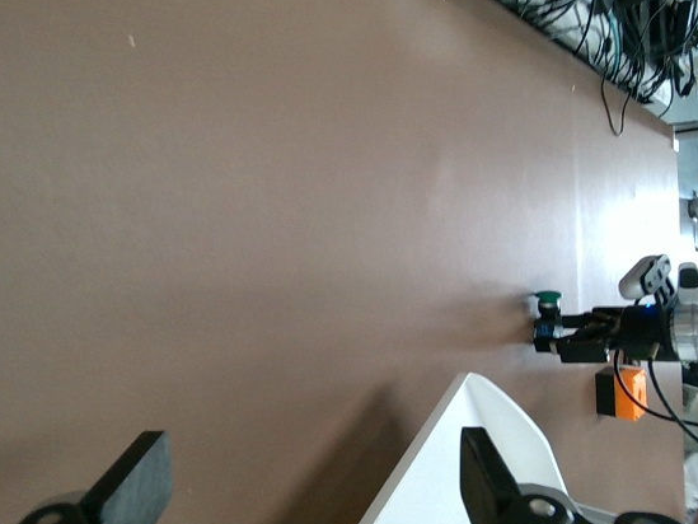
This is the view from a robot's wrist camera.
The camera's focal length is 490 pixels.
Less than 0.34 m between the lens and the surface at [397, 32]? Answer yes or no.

No.

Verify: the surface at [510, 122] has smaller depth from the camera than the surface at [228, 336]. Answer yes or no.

No.

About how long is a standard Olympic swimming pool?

50 metres

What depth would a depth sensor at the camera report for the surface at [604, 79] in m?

~0.958 m.

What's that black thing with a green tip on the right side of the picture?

Part of some robotic equipment, perhaps a gripper

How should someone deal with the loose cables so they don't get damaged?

Gently, without yanking or kinking them

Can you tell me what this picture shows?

A wide brown surface seen from a robot's wrist or gripper camera, with a white curved piece at the bottom, robotic equipment and an orange and black block on the right, and a tangle of cables in the top corner.

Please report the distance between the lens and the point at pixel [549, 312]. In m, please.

~0.719 m.

